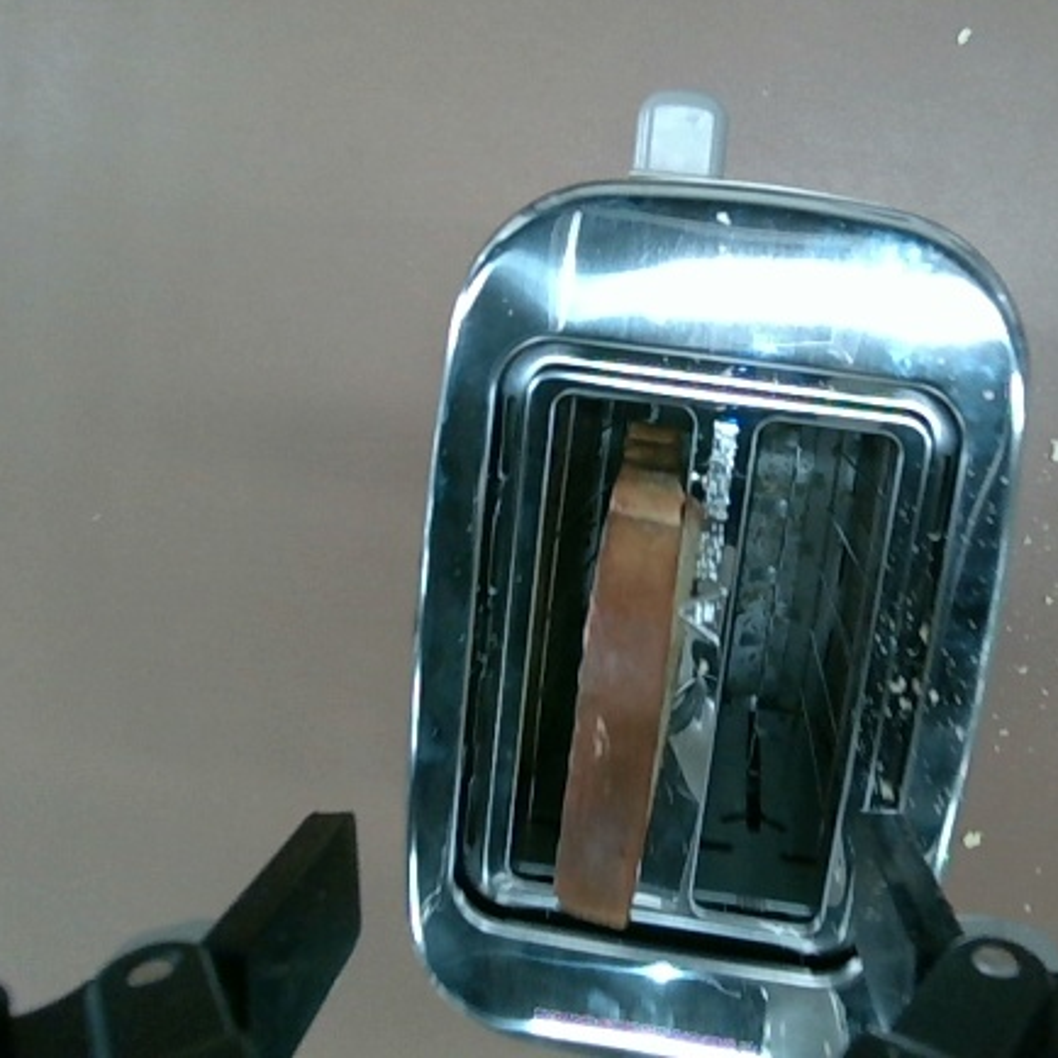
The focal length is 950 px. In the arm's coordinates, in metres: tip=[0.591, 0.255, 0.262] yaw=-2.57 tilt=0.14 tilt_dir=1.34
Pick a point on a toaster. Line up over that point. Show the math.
Toaster: pixel (720, 622)
Spot straight below the gripper: (635, 741)
Gap right in the picture ≈ 0.016 m
Gap up in the picture ≈ 0.010 m
Picture right, in the arm's axes = (cos(yaw), sin(yaw)) = (cos(-2.57), sin(-2.57)) = (-0.841, -0.541)
Picture up, in the arm's axes = (-sin(yaw), cos(yaw)) = (0.541, -0.841)
Move = gap right × picture right + gap up × picture up = 0.016 × (-0.841, -0.541) + 0.010 × (0.541, -0.841) = (-0.008, -0.017) m
Goal = tip + move = (0.591, 0.255) + (-0.008, -0.017) = (0.583, 0.238) m
Distance to move = √((-0.008)² + (-0.017)²) = 0.019 m
Lined up already (within 0.02 m)? 0.019 < 0.02, so yes
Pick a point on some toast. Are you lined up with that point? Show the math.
Toast: pixel (627, 678)
Spot straight below the gripper: (635, 741)
Gap right in the picture ≈ -0.002 m
Gap up in the picture ≈ 0.014 m
Picture right, in the arm's axes = (cos(yaw), sin(yaw)) = (cos(-2.57), sin(-2.57)) = (-0.841, -0.541)
Picture up, in the arm's axes = (-sin(yaw), cos(yaw)) = (0.541, -0.841)
Move = gap right × picture right + gap up × picture up = -0.002 × (-0.841, -0.541) + 0.014 × (0.541, -0.841) = (0.009, -0.011) m
Goal = tip + move = (0.591, 0.255) + (0.009, -0.011) = (0.600, 0.244) m
Distance to move = √(0.009² + (-0.011)²) = 0.014 m
Lined up (within 0.02 m)? 0.014 < 0.02, so yes
